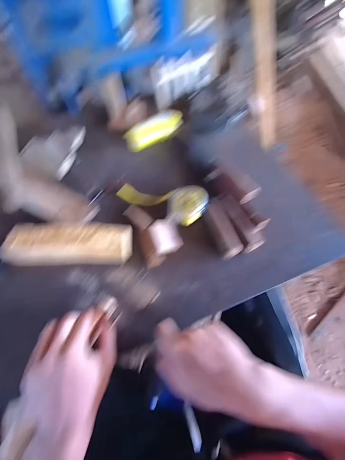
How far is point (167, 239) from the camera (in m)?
0.40
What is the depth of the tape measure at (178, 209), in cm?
45.3
